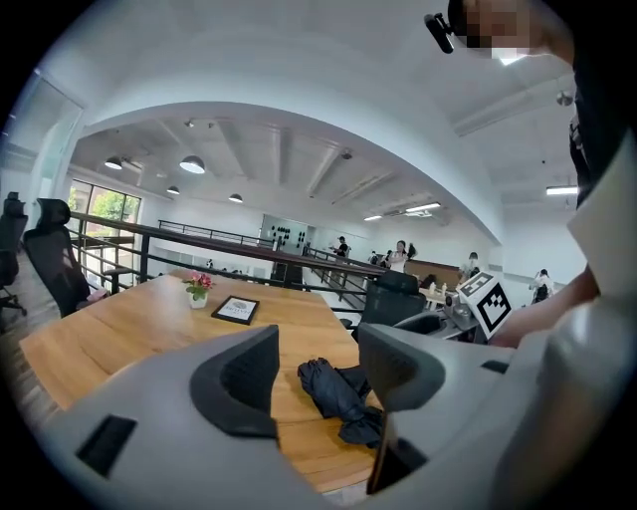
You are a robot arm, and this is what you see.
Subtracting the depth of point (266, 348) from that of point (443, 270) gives 400.2 centimeters.
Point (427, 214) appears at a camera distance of 382.2 centimeters.
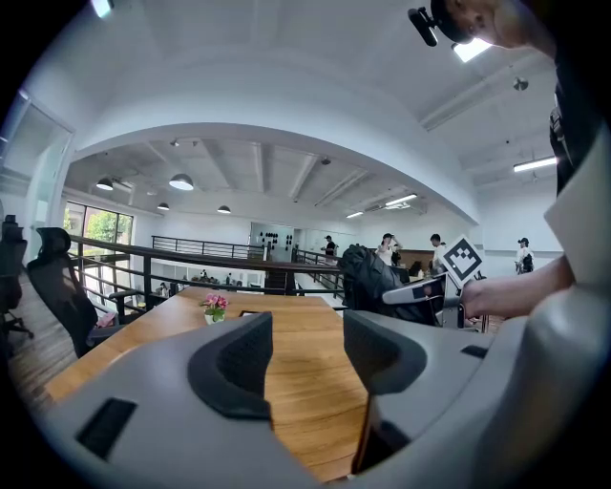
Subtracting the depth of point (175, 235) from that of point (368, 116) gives -356.8 centimeters.
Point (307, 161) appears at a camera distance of 364.4 centimeters.
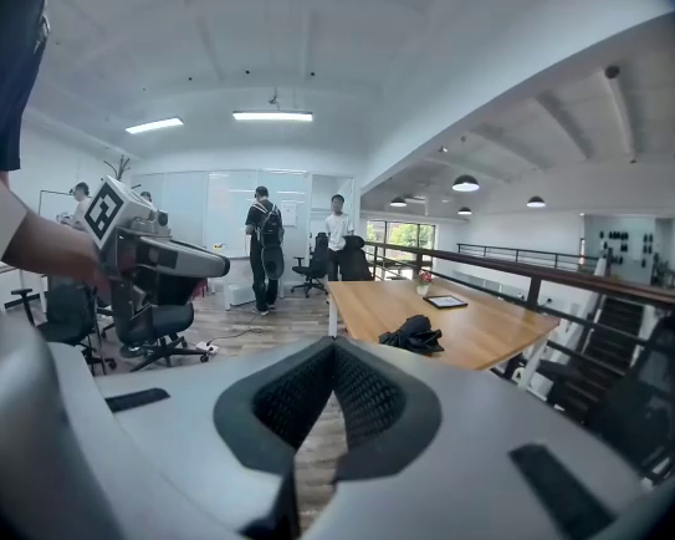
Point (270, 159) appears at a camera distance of 317.7 centimeters.
